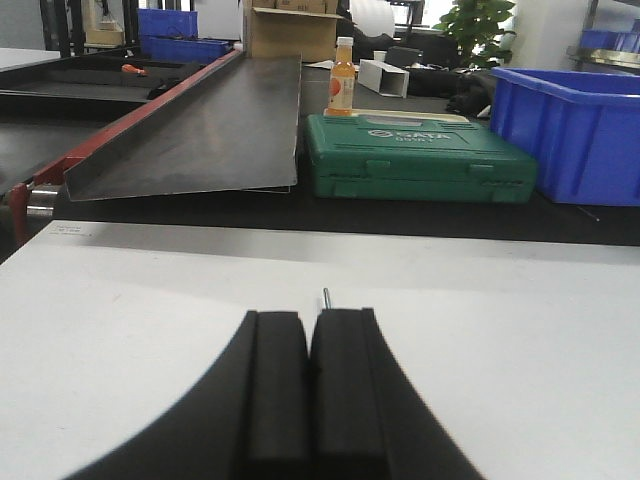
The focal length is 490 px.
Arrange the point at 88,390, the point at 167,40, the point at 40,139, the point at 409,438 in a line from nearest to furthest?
the point at 409,438 → the point at 88,390 → the point at 40,139 → the point at 167,40

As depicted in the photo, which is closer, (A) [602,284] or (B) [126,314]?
(B) [126,314]

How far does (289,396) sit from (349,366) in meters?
0.013

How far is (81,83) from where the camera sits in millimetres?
2241

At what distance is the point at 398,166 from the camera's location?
73.0 cm

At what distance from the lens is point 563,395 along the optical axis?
435 millimetres

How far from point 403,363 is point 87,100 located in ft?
4.568

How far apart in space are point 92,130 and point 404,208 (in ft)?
3.439

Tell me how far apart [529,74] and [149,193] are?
2.573 ft

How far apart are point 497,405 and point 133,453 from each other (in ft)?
1.358

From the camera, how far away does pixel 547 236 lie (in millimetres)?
740

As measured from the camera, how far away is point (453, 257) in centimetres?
67.1

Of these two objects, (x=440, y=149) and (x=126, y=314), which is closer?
(x=126, y=314)

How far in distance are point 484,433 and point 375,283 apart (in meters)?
0.231

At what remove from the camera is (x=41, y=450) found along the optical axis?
0.351m

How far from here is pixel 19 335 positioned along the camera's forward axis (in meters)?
0.464

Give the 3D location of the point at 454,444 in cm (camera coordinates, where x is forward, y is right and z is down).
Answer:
(7.6, 2.2, 3.5)

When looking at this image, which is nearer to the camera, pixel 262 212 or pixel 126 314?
pixel 126 314

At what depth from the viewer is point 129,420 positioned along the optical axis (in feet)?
1.247

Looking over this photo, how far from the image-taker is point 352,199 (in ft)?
2.464

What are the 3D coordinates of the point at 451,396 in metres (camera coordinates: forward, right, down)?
(0.426, 0.120, 0.154)

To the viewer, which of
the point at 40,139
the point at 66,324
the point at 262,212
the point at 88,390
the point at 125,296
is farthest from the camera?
the point at 40,139

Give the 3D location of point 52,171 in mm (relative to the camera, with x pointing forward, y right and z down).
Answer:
(794, -414, -74)
